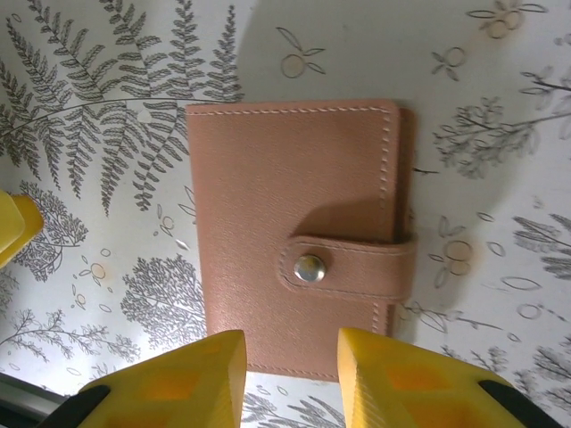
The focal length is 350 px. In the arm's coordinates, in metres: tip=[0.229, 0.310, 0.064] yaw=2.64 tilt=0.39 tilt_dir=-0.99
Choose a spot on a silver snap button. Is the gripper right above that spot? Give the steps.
Silver snap button: pixel (308, 267)
Where the gripper would land: (319, 297)
Offset right in the image ≈ -0.003 m
Offset up in the image ≈ 0.012 m
Image right, in the arm's axes = (cos(yaw), sin(yaw)) = (cos(2.64), sin(2.64)) = (-0.877, 0.481)
Image up, in the arm's axes = (-sin(yaw), cos(yaw)) = (-0.481, -0.877)
Move = offset right * image right + offset up * image up = -0.003 * (-0.877, 0.481) + 0.012 * (-0.481, -0.877) = (-0.003, -0.012) m
New position = tip + move = (0.229, 0.310) + (-0.003, -0.012) = (0.226, 0.298) m
Distance to move = sqrt((-0.003)^2 + (-0.012)^2) = 0.012 m
Lined up (within 0.02 m)? 0.012 < 0.02, so yes
